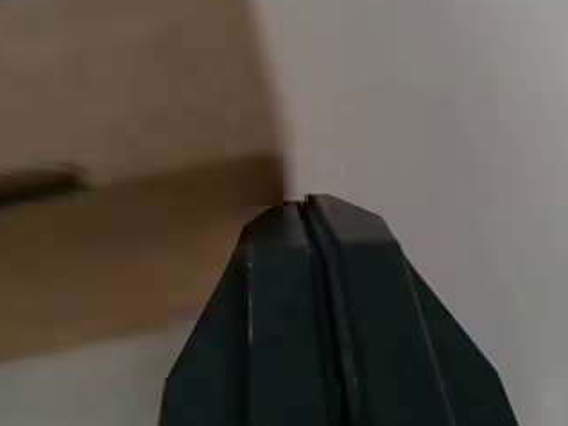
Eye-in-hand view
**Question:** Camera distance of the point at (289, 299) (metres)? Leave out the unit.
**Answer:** 0.067

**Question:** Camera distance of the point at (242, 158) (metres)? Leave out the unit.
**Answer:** 0.084

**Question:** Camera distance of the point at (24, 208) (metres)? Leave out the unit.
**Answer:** 0.083

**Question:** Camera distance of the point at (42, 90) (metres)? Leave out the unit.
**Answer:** 0.088

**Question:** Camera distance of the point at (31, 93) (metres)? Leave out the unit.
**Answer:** 0.087

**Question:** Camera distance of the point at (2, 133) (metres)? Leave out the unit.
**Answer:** 0.085

